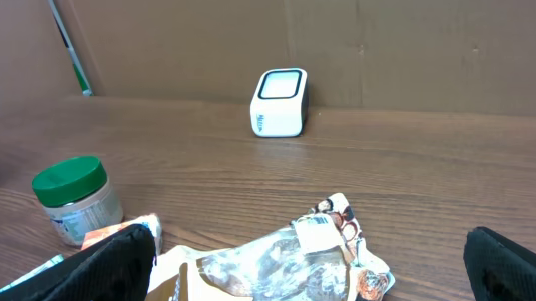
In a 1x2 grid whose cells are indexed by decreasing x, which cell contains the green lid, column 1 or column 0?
Column 1
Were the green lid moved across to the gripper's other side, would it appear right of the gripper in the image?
Yes
